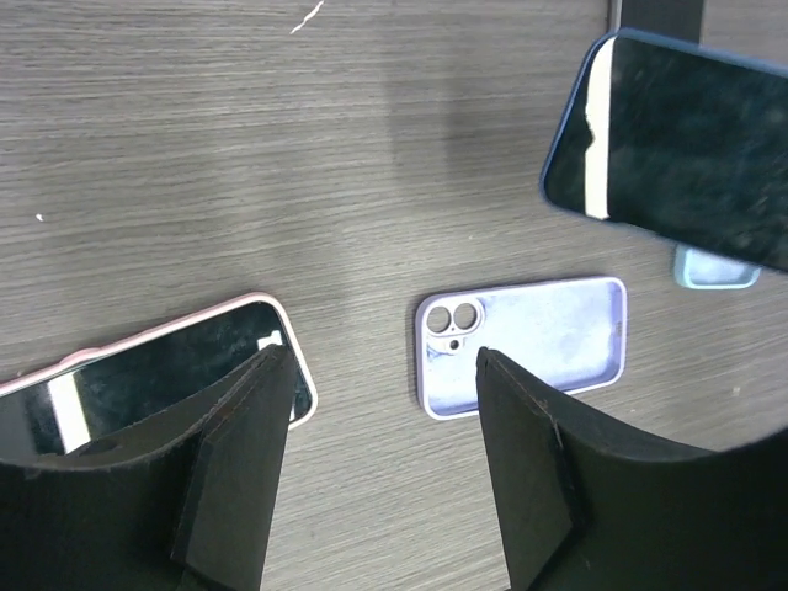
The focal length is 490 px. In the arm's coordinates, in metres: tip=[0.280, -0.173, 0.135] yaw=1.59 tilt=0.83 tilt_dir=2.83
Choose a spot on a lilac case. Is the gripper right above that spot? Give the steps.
Lilac case: pixel (562, 329)
Spot straight below the gripper: (311, 309)
Offset right in the picture ≈ 0.167 m
Offset up in the picture ≈ -0.020 m
Picture right, in the arm's axes = (cos(yaw), sin(yaw)) = (cos(1.59), sin(1.59)) = (-0.019, 1.000)
Picture up, in the arm's axes = (-sin(yaw), cos(yaw)) = (-1.000, -0.019)
Move = offset right × picture right + offset up × picture up = 0.167 × (-0.019, 1.000) + (-0.020) × (-1.000, -0.019) = (0.017, 0.167) m
Goal = tip + move = (0.280, -0.173) + (0.017, 0.167) = (0.297, -0.006) m
Length of the move = √(0.017² + 0.167²) = 0.168 m
Lined up (within 0.02 m)? 0.168 ≥ 0.02, so no
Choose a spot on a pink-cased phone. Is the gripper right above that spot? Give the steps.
Pink-cased phone: pixel (80, 357)
Spot straight below the gripper: (311, 309)
Offset right in the picture ≈ -0.108 m
Offset up in the picture ≈ -0.016 m
Picture right, in the arm's axes = (cos(yaw), sin(yaw)) = (cos(1.59), sin(1.59)) = (-0.019, 1.000)
Picture up, in the arm's axes = (-sin(yaw), cos(yaw)) = (-1.000, -0.019)
Move = offset right × picture right + offset up × picture up = -0.108 × (-0.019, 1.000) + (-0.016) × (-1.000, -0.019) = (0.018, -0.108) m
Goal = tip + move = (0.280, -0.173) + (0.018, -0.108) = (0.298, -0.281) m
Length of the move = √(0.018² + (-0.108)²) = 0.109 m
Lined up (within 0.02 m)? 0.109 ≥ 0.02, so no
